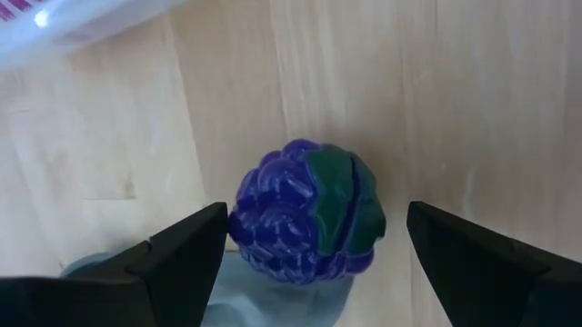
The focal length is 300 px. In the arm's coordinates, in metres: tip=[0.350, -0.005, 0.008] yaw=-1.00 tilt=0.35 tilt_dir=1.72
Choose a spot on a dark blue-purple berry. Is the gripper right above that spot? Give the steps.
Dark blue-purple berry: at (306, 219)
Spot straight below the gripper: (320, 217)
Offset right in the image: about 0.002 m
Offset up in the image: about 0.009 m
Image right, in the arm's axes = (cos(yaw), sin(yaw)) = (cos(-1.00), sin(-1.00)) = (0.540, -0.841)
Image up, in the arm's axes = (-sin(yaw), cos(yaw)) = (0.841, 0.540)
Move = offset right * image right + offset up * image up = 0.002 * (0.540, -0.841) + 0.009 * (0.841, 0.540) = (0.009, 0.003) m
Target = tip + move = (0.350, -0.005) + (0.009, 0.003) = (0.359, -0.002) m
Length of the move = sqrt(0.009^2 + 0.003^2) = 0.009 m
Lined up (within 0.02 m)? 0.009 < 0.02, so yes
